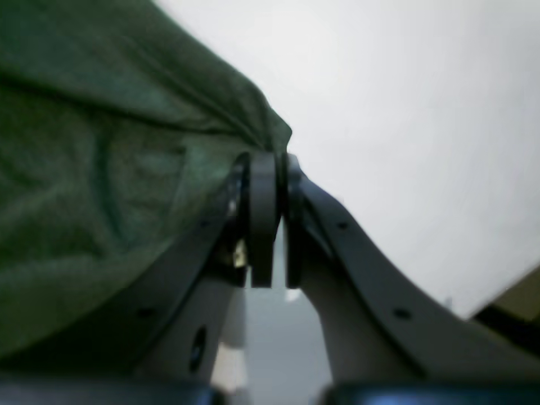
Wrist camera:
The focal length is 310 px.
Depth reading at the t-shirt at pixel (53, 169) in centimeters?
13.1
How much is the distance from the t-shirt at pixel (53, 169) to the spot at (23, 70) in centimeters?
4.1
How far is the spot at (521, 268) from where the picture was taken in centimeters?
19.8
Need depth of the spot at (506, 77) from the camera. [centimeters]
18.4
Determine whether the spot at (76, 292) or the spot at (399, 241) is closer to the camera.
spot at (76, 292)
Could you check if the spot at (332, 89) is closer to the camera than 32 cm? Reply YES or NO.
YES.
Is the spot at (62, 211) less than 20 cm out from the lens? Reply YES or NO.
YES.
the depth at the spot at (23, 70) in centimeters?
12.5
